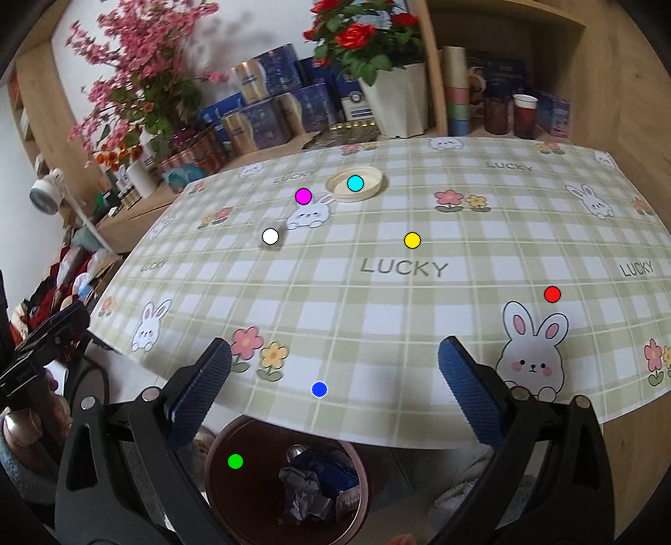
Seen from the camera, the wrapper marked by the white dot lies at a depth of 366 millimetres.
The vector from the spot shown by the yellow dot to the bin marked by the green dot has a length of 457 millimetres.
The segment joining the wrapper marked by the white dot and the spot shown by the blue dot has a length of 237 millimetres.
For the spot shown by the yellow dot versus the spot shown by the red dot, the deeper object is the spot shown by the yellow dot.
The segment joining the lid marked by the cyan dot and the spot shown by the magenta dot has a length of 90 millimetres.
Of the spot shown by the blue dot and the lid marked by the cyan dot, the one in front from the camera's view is the spot shown by the blue dot.
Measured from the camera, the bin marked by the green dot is 333 millimetres away.
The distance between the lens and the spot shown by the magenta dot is 427 millimetres.
